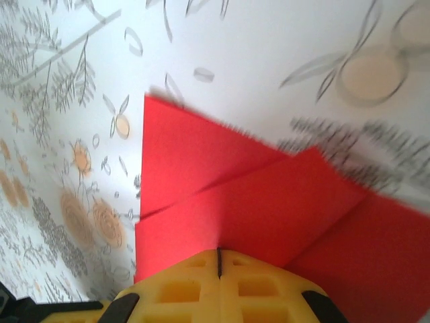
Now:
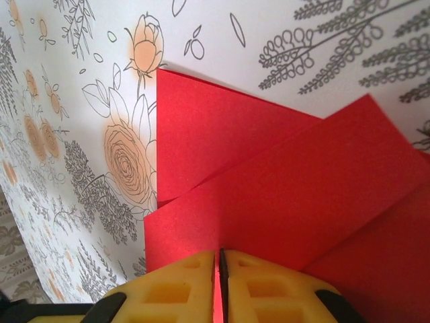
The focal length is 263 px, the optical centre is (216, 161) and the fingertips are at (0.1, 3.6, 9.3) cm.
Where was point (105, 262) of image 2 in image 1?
[67, 291]
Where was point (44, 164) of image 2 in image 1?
[15, 209]
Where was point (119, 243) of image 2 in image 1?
[76, 276]
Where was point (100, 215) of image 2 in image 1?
[61, 255]
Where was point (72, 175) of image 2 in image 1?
[39, 222]
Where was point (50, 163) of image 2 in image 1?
[20, 210]
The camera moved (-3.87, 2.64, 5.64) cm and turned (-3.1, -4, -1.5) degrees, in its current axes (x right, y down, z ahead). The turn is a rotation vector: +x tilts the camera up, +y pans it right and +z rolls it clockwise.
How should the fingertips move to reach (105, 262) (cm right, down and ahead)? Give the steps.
Match in image 1: (67, 291)
Lens distortion: small, but the point shifts too little to triangulate reliably
Estimated depth ≈ 19.3 cm
Right of the camera ≈ -8.3 cm
Down from the camera ≈ 7.5 cm
Offset = (right, down, depth) - fingertips = (-8.3, 7.5, 19.3) - (0.1, 3.6, 9.3) = (-8.4, 3.9, 10.0) cm
Is that point where the fingertips would close? no
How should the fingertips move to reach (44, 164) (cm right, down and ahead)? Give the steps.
Match in image 1: (15, 209)
Lens distortion: small
Corrected for the turn = (15, 209) rotated by (3.1, 4, 1.5) degrees = (43, 188)
Disparity in y = 188 - 164 = 24 px
Pixels from centre = 188 - 161 = 27 px
Depth = (focal length × move down - pixels from centre × move ahead) / disparity = (263 × 2.64 - 27 × 5.64) / 24 = (694.32 - 152.28) / 24 = 542.04 / 24 = 22.6 cm
Right of the camera ≈ -15.0 cm
Down from the camera ≈ 0.3 cm
Offset = (right, down, depth) - fingertips = (-15.0, 0.3, 22.6) - (0.1, 3.6, 9.3) = (-15.1, -3.3, 13.3) cm
Is that point where the fingertips would close? no
